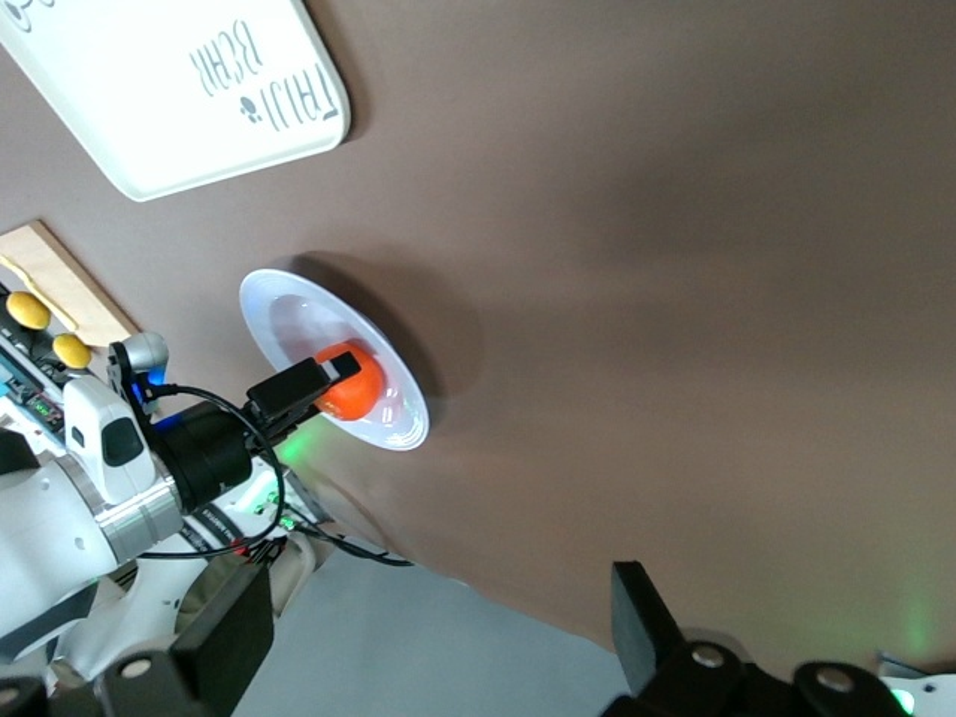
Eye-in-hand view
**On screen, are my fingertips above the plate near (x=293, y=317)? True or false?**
False.

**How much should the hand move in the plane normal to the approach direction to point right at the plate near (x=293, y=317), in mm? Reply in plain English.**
Move the gripper 163 millimeters left and 56 millimeters up.

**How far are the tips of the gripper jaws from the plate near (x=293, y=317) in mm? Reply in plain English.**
About 427 millimeters from the plate near (x=293, y=317).

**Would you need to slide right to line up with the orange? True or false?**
False.

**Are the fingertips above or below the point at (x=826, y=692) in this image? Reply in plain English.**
In the image, the fingertips are above the point at (x=826, y=692).

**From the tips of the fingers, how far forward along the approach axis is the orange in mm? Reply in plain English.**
That'd be 354 millimeters.

